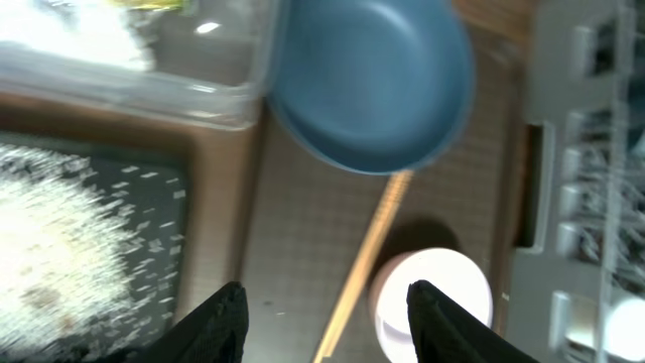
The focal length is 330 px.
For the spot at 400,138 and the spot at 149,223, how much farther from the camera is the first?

56 millimetres

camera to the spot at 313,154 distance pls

326 millimetres

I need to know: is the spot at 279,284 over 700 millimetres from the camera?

No

